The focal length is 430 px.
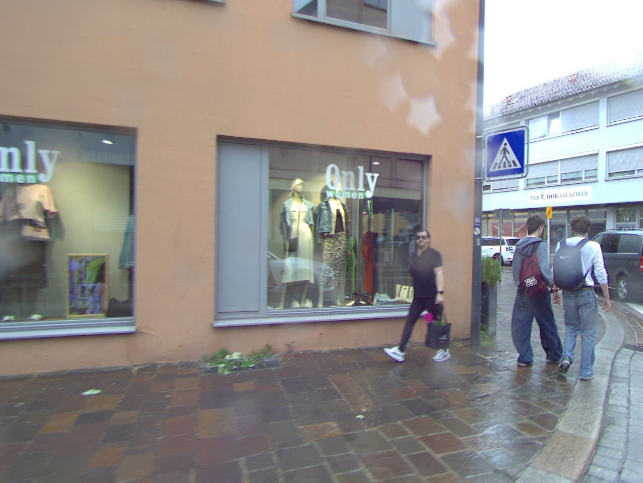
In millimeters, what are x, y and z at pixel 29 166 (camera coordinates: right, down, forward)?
(-3306, -815, 5247)

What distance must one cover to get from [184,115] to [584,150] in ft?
76.5

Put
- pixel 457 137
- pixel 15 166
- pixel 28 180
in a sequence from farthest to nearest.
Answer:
1. pixel 457 137
2. pixel 28 180
3. pixel 15 166

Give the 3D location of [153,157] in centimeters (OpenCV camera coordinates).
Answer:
(-193, -93, 519)

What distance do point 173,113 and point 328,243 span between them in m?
2.61

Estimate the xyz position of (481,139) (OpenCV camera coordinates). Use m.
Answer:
(2.24, -1.38, 5.86)

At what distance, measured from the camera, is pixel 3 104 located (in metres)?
4.80

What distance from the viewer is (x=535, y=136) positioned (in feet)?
17.7

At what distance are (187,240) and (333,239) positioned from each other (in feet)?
6.94

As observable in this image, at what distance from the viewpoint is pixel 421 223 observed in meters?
5.26

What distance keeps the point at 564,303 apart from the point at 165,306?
460 centimetres

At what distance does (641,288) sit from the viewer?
1012 cm

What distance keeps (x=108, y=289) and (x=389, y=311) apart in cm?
369

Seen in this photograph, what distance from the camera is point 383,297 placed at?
6.37 metres

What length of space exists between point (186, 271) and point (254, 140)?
69.9 inches

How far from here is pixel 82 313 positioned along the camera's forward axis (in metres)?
5.15

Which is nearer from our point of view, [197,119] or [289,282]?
[197,119]

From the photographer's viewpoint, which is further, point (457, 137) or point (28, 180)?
point (457, 137)

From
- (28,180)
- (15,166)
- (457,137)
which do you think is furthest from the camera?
(457,137)

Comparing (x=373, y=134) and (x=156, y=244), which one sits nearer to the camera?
(x=156, y=244)

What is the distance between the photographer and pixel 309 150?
6.35 metres

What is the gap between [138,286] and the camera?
5147 millimetres

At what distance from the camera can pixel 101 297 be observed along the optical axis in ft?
18.3
